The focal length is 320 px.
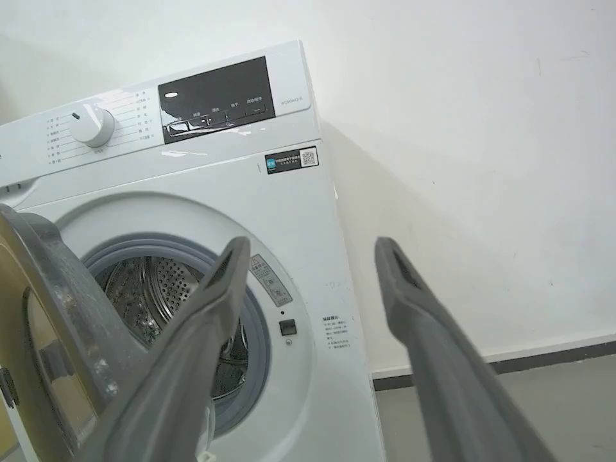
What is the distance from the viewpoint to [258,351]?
45.7 cm

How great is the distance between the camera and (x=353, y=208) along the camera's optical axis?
0.897 m

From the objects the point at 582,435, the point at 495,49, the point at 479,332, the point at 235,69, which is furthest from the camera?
the point at 479,332

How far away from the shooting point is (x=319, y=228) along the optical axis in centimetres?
40.3

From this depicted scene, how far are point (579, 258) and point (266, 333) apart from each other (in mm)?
916

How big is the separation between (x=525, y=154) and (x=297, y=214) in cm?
75.5

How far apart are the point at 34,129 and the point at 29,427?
0.446m

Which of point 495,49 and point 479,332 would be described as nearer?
point 495,49

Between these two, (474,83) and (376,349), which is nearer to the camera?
(474,83)

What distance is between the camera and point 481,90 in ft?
2.662

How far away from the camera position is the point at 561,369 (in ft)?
2.948

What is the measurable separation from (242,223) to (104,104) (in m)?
0.252

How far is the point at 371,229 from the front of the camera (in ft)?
2.956

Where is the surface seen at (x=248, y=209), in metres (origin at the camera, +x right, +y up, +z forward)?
(-0.077, 0.028, 0.409)

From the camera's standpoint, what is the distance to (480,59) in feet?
2.613

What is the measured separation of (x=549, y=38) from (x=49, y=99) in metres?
1.391

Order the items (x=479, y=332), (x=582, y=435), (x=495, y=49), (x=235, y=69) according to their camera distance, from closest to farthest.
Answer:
(x=235, y=69)
(x=582, y=435)
(x=495, y=49)
(x=479, y=332)

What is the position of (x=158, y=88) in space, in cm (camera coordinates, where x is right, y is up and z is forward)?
(-19.6, 18.6, 40.7)

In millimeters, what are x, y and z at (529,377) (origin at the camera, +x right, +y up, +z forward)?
(644, -427, 902)

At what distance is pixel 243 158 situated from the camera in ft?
1.304

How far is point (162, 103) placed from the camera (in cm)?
40.7

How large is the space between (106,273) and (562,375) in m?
1.158

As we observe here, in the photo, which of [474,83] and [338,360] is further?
[474,83]
